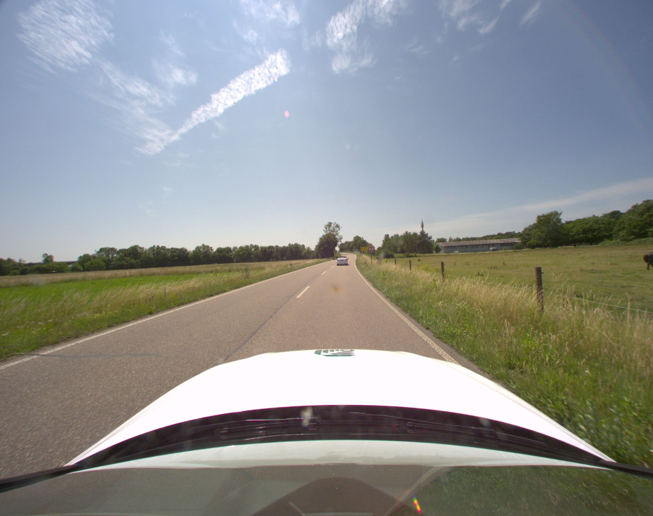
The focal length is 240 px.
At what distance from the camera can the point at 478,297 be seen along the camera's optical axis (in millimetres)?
6890

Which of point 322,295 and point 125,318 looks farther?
point 322,295

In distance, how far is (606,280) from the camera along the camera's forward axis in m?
14.0

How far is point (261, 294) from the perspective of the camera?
1011 cm

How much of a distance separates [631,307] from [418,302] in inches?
285

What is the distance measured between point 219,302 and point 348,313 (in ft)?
15.3

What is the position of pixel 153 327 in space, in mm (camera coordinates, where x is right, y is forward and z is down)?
(-4009, 5499, 1571)

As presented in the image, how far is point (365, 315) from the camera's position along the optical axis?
638 cm

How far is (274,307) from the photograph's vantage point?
301 inches

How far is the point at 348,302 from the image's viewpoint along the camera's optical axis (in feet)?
27.0

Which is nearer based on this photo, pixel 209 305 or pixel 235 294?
pixel 209 305

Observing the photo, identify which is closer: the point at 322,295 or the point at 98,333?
the point at 98,333

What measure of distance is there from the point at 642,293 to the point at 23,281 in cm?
6418

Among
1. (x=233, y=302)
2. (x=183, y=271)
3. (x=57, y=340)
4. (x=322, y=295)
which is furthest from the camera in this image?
(x=183, y=271)

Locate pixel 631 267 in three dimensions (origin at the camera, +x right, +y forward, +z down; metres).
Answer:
(23.05, 18.74, 0.85)

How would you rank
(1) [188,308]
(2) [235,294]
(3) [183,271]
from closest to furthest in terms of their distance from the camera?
(1) [188,308] < (2) [235,294] < (3) [183,271]

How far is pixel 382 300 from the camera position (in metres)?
8.49

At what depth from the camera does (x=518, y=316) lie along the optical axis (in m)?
5.44

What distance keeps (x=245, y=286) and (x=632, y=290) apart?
17.7m

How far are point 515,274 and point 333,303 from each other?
59.0ft

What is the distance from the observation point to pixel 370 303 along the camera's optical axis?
795cm

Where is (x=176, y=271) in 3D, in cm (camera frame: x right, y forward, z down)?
(-2804, 4447, 271)

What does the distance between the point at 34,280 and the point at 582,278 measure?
62.9 m
